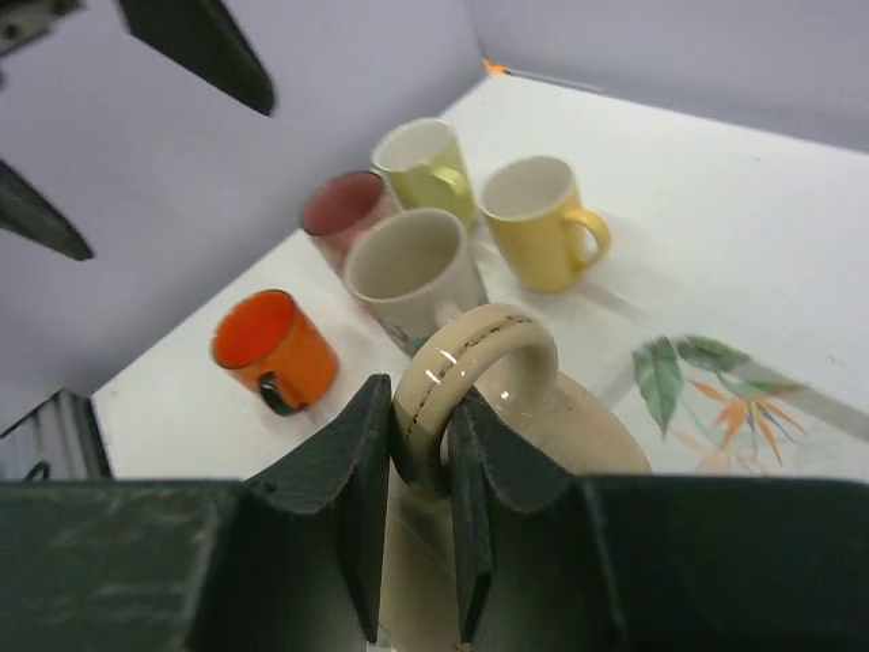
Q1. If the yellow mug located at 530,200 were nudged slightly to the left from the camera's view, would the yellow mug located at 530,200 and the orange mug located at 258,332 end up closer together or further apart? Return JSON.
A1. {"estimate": "closer together"}

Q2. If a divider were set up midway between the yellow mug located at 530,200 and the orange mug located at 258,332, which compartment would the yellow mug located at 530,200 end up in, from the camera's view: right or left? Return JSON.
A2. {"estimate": "right"}

